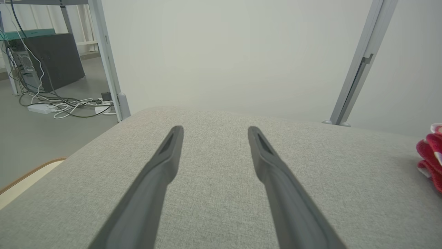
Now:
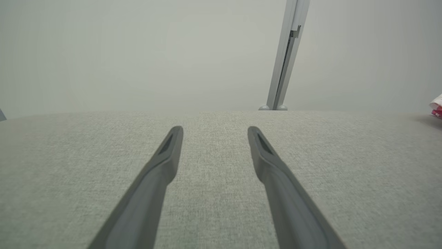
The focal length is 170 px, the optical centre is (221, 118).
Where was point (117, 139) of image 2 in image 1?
[236, 128]
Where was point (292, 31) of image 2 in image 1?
[364, 58]
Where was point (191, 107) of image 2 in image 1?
[261, 113]
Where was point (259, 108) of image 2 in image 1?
[322, 122]
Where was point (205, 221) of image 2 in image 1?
[300, 174]
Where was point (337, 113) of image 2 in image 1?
[396, 135]
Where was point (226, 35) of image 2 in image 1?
[301, 59]
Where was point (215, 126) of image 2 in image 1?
[296, 130]
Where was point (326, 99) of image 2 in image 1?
[393, 122]
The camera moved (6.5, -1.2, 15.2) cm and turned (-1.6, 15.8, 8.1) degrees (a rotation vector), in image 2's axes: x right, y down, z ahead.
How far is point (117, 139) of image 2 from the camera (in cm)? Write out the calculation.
In image 1: (236, 128)
Lens distortion: small
Corrected for the turn = (236, 128) rotated by (1.6, -15.8, -8.1) degrees = (190, 124)
Shift in x = 190 - 117 = 73 px
Pixels from centre = 190 - 221 = -31 px
Depth = (focal length * move right - pixels from centre * move ahead) / shift = (170 * 6.5 - (-31) * 15.2) / 73 = (1105 - (-471.2)) / 73 = 1576.2 / 73 = 21.6 cm
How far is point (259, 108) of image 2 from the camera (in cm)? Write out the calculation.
In image 1: (322, 122)
Lens distortion: small
Corrected for the turn = (322, 122) rotated by (1.6, -15.8, -8.1) degrees = (266, 107)
Shift in x = 266 - 259 = 7 px, too small to triangulate
Estimated depth ≈ 63.1 cm
